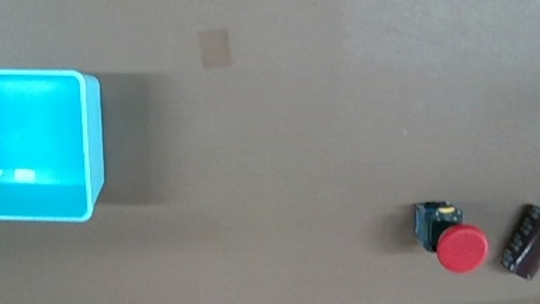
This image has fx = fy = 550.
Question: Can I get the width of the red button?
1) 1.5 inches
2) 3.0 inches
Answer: 1)

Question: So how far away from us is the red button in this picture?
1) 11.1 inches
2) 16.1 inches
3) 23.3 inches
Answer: 2)

